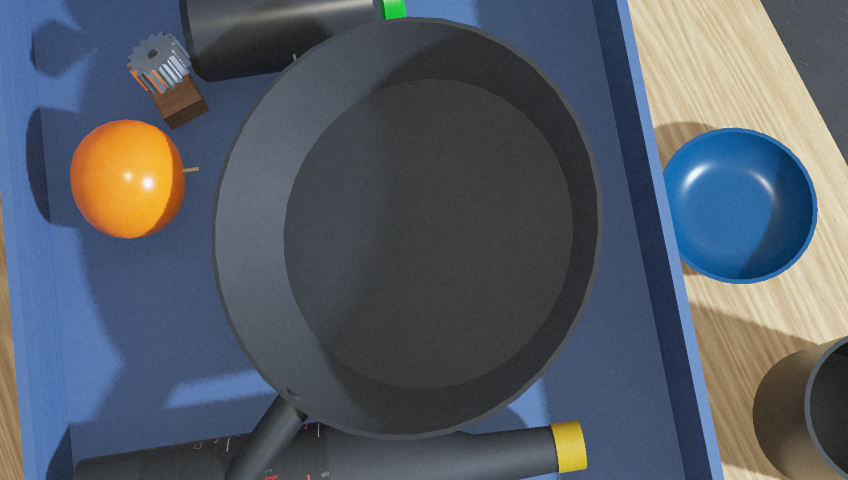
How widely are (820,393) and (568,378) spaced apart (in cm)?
16.3

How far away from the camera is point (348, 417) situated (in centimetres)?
65.3

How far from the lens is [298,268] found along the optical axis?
0.712 meters

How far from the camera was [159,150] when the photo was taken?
711mm

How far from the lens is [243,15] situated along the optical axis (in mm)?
721

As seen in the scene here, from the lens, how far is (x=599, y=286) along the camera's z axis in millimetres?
756

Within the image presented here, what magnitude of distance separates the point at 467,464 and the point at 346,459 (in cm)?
7.3

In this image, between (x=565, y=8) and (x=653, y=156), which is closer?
(x=653, y=156)

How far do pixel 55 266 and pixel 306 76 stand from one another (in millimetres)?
222

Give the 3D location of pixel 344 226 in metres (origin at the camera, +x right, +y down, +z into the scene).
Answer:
(-0.049, -0.008, 0.703)

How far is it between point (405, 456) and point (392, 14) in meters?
0.277

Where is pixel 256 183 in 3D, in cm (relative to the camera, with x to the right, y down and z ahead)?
(-10.3, -3.5, 70.4)

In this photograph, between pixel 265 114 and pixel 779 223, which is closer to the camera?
pixel 265 114

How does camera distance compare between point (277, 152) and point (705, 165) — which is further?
point (705, 165)

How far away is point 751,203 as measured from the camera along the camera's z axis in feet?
2.512

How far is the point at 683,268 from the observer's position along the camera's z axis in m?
0.761

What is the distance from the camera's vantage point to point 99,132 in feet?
2.335
